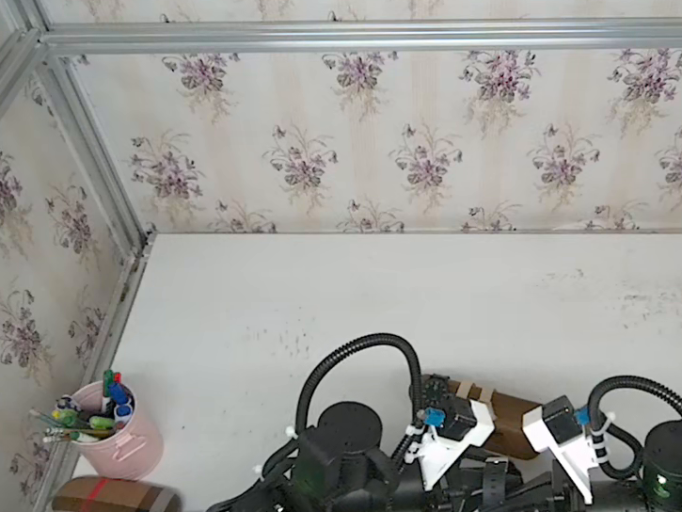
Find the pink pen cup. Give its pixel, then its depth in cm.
(103, 419), 83.9 cm
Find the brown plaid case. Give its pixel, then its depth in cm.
(111, 503), 86.6 cm
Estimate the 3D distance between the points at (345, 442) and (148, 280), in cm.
73.2
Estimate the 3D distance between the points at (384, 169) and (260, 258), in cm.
27.3
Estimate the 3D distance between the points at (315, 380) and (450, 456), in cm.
15.8
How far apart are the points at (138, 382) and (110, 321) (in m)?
0.135
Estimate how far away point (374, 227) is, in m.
1.234
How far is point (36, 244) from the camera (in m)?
0.966
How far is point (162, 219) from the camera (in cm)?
121.9
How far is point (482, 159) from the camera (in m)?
1.150
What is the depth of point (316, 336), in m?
1.086
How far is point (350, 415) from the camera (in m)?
0.602
